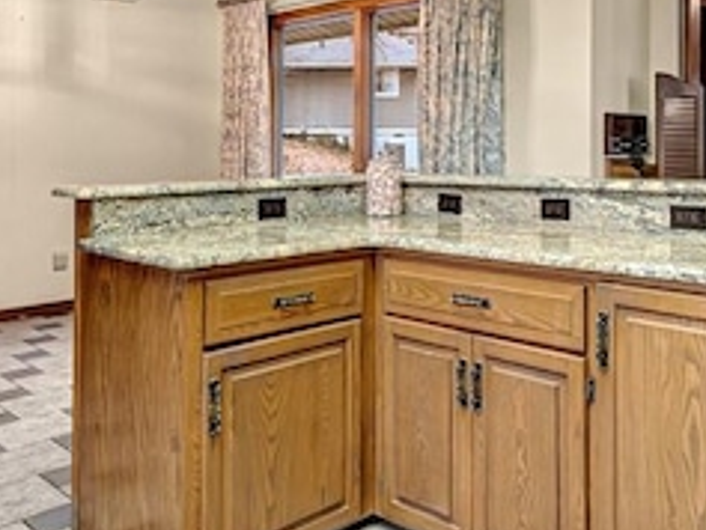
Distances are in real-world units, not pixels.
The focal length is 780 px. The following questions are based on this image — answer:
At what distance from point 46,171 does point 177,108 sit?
3.55 ft

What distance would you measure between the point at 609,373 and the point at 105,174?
480 centimetres

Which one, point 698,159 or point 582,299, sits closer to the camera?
point 582,299

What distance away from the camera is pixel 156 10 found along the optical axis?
5.93 meters

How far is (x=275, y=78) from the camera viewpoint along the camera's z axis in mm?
5942

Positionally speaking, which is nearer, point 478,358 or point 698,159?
point 478,358

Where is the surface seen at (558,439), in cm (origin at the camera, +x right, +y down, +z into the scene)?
(51, 41, 195)

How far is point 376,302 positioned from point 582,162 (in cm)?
203

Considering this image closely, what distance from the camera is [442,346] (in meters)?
2.19

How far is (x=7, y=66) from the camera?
5.31m

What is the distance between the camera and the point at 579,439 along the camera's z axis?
1.89 m

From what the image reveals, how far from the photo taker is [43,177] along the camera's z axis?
18.3ft

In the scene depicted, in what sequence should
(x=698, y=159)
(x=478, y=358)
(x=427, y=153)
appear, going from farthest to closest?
(x=427, y=153)
(x=698, y=159)
(x=478, y=358)

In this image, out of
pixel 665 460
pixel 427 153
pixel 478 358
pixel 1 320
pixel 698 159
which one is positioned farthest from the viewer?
pixel 1 320

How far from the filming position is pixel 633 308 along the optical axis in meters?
1.73

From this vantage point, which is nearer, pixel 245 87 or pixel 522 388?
pixel 522 388

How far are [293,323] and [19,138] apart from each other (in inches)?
155

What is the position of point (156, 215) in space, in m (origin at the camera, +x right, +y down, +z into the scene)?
(-0.57, -0.17, 2.46)

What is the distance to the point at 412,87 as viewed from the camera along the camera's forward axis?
17.1ft

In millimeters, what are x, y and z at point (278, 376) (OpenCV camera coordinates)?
(-180, 275, 2202)

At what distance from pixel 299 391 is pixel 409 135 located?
3279 millimetres

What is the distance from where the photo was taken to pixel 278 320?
2.17 meters

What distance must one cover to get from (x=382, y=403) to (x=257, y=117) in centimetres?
389
